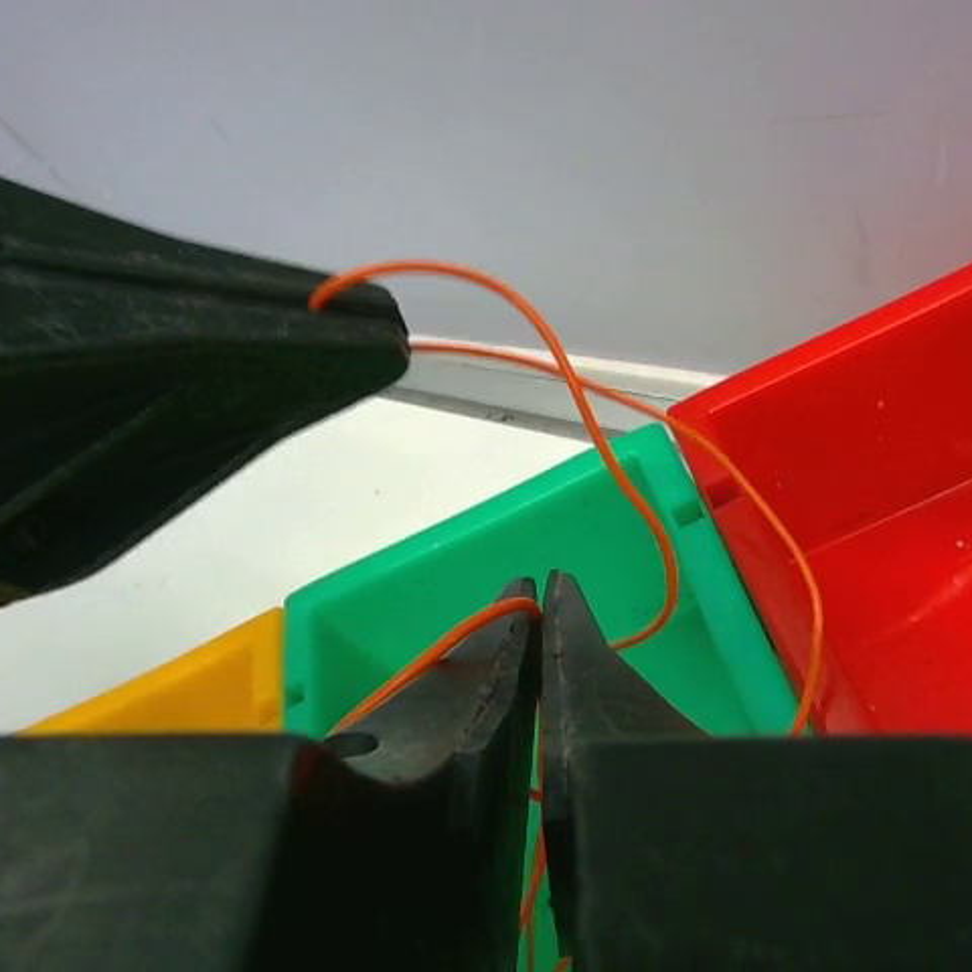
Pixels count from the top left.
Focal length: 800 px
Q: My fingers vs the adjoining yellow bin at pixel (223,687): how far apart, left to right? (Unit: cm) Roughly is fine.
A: 10 centimeters to the left
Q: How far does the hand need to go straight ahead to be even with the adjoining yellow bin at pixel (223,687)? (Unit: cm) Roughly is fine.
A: 3 centimeters
